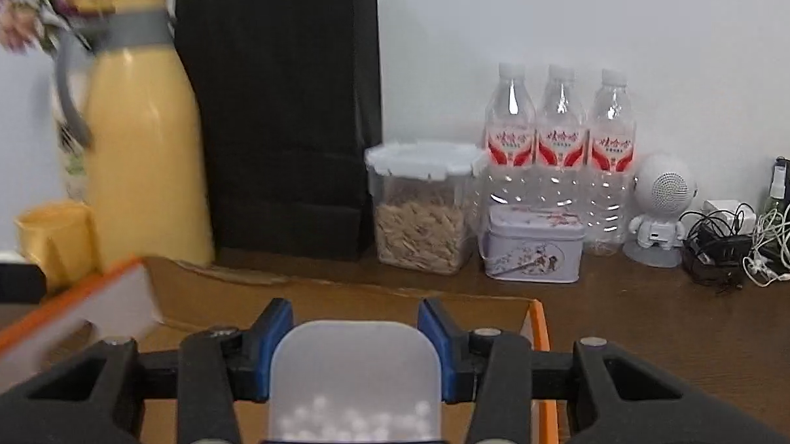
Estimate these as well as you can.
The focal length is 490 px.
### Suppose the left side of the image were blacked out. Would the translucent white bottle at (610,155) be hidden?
No.

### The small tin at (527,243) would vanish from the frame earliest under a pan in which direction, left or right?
Left.

